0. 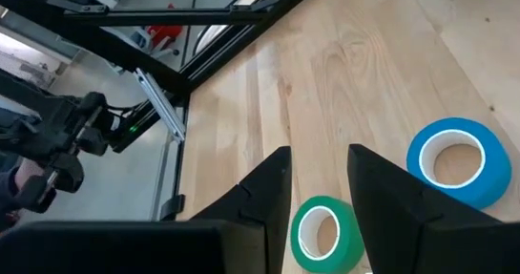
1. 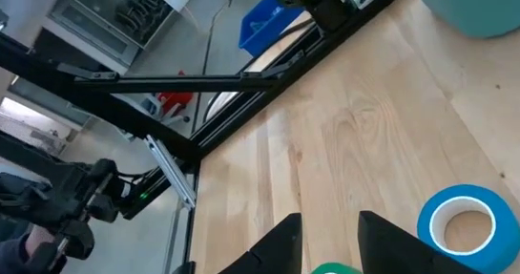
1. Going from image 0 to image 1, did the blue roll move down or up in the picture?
Down
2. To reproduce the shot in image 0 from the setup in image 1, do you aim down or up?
Down
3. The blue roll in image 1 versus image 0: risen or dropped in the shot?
Dropped
